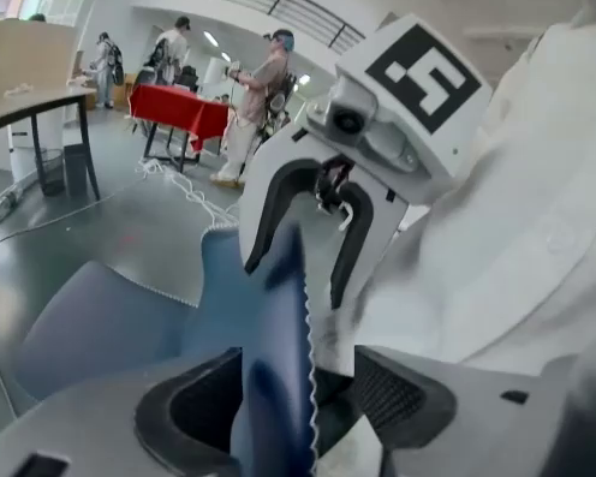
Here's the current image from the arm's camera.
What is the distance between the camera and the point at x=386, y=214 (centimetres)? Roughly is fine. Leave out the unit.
13
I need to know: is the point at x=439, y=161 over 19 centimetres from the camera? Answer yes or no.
no
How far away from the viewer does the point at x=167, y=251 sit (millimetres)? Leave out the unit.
986
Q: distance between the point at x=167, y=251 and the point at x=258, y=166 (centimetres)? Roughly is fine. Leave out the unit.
116
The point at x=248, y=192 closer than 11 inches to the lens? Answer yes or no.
yes
